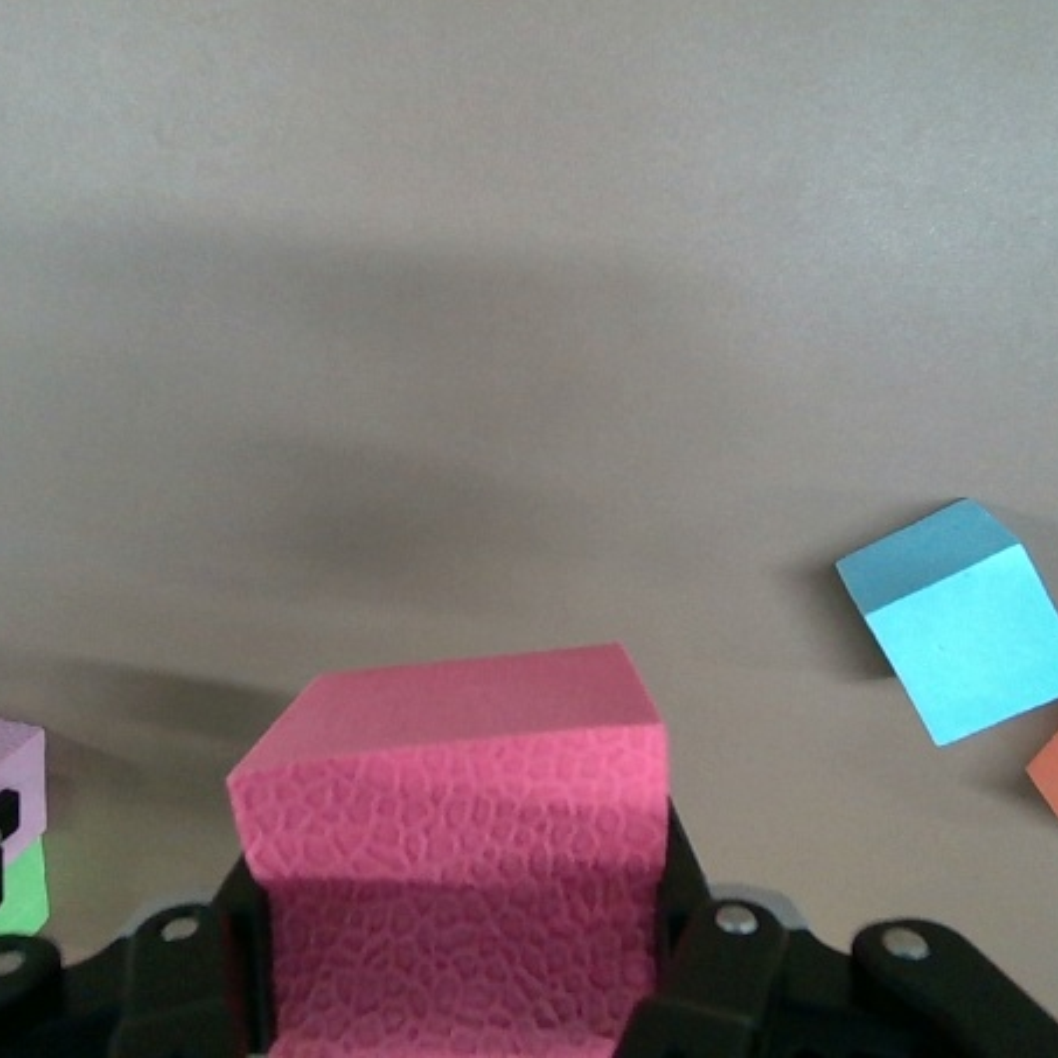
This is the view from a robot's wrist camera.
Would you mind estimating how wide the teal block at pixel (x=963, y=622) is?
~5.8 centimetres

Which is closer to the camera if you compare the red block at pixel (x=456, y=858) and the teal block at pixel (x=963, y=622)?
the red block

